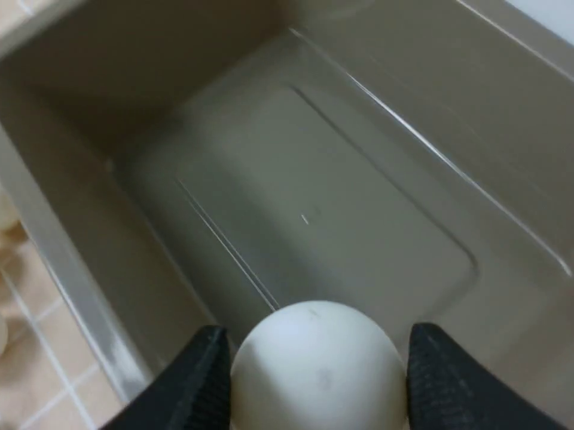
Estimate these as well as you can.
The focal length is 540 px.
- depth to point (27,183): 24.6 centimetres
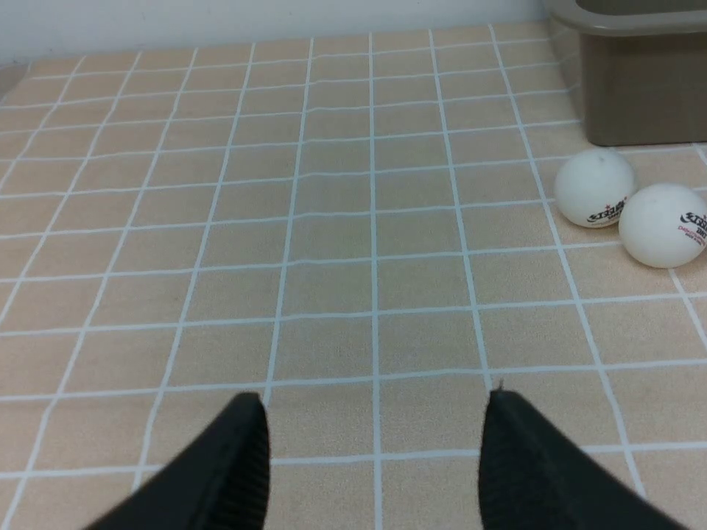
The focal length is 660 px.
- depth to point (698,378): 27.5 centimetres
